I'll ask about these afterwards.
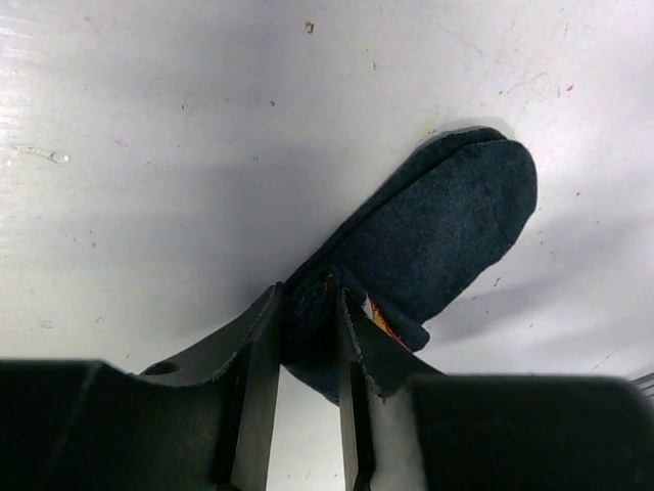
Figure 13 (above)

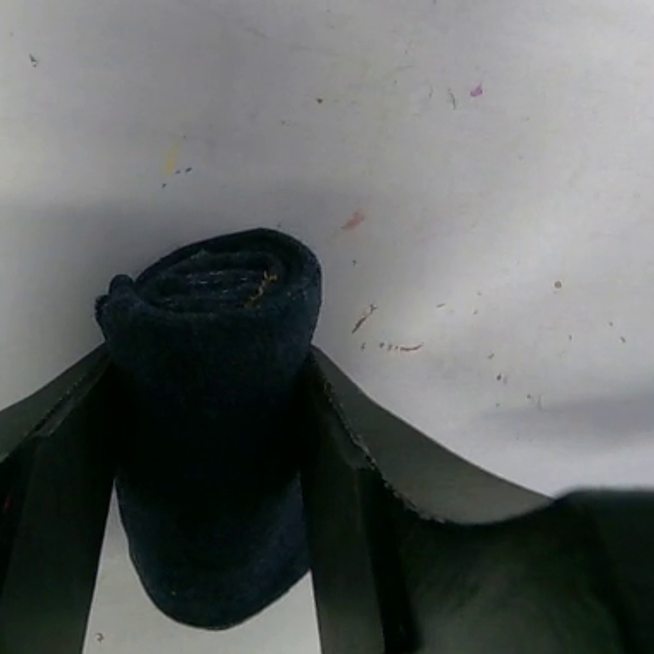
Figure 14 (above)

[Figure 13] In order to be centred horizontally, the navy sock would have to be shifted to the left.
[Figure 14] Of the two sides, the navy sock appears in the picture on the left.
